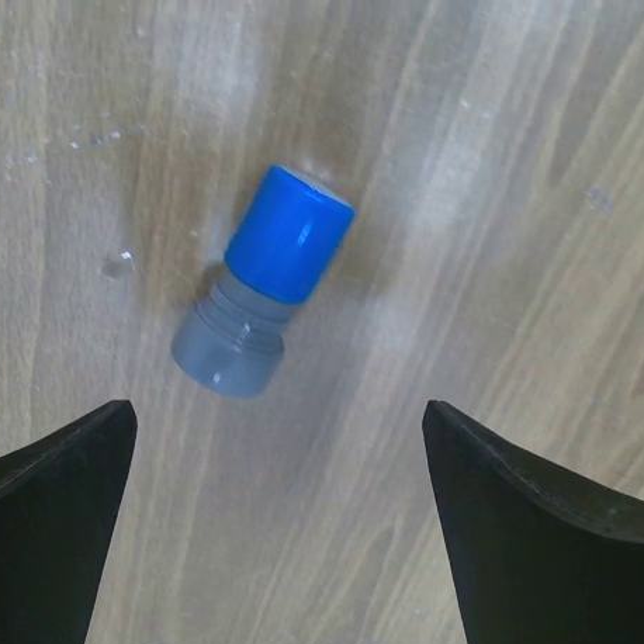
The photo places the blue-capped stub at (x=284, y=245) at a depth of 5.8 inches.
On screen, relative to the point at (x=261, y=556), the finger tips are higher.
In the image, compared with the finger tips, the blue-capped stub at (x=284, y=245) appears higher.
